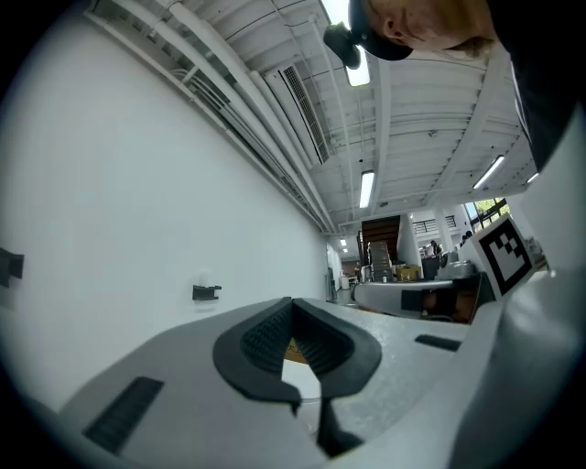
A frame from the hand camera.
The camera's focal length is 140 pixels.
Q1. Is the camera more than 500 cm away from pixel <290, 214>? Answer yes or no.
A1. no

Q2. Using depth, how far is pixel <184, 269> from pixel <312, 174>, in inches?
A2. 88.6 in

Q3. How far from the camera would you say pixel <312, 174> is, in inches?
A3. 89.6 in

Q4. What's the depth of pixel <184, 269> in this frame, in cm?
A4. 70.3 cm

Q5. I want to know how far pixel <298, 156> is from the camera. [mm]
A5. 1463 mm

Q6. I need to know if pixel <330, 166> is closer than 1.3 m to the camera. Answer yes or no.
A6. no

